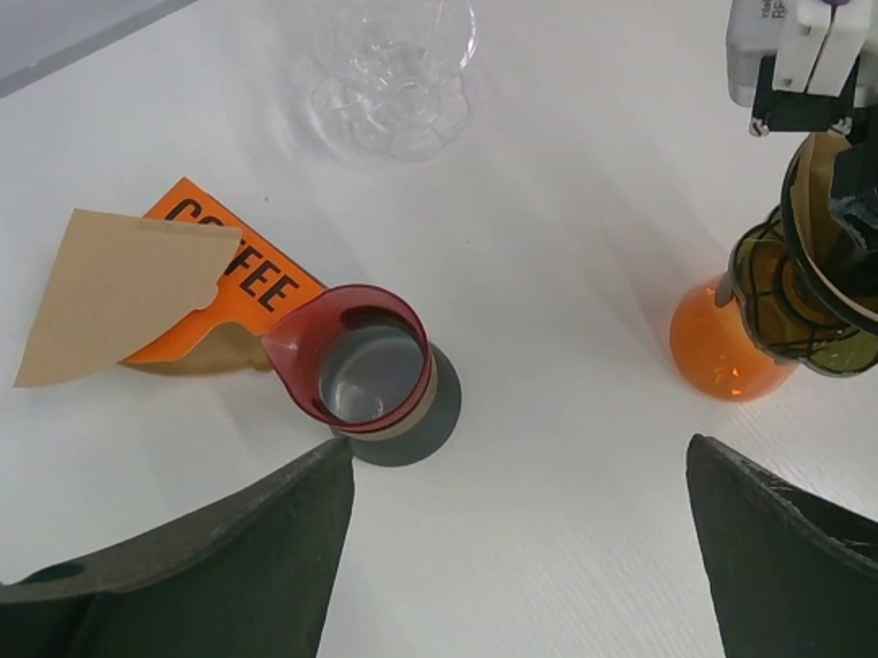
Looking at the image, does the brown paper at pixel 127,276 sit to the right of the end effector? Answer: no
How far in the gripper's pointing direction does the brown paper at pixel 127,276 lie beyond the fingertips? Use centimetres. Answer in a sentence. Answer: For the fingertips to be even with the brown paper at pixel 127,276, the arm must advance 21.0 centimetres.
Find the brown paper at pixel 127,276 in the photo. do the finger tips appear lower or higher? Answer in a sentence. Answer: In the photo, the finger tips appear lower than the brown paper at pixel 127,276.
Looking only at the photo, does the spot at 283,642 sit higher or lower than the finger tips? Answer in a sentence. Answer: The spot at 283,642 is lower in the photo.
